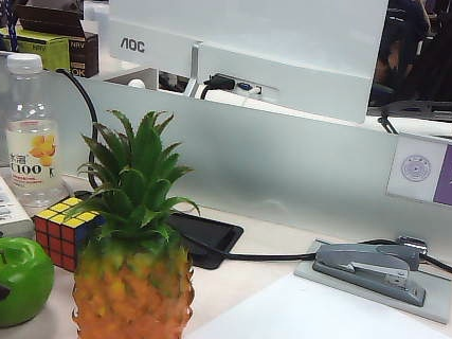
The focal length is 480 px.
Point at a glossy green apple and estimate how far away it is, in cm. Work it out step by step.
Location: (18, 264)
Edges: (1, 239), (19, 322)
Apparent span = √((19 - 1)² + (322 - 239)²) = 85 px
Physical span ≈ 7.9 cm
Depth = focal length × physical span / apparent span = 480 × 7.9 / 85 = 44.6 cm
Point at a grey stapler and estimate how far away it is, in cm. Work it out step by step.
Location: (380, 269)
Edges: (366, 288), (381, 245)
Apparent span = √((381 - 366)² + (288 - 245)²) = 46 px
Physical span ≈ 5.4 cm
Depth = focal length × physical span / apparent span = 480 × 5.4 / 46 = 56.3 cm
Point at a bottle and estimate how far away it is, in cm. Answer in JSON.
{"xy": [32, 135], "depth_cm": 63.2}
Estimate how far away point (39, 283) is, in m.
0.447
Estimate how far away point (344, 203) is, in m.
0.663
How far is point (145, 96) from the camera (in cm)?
68.2
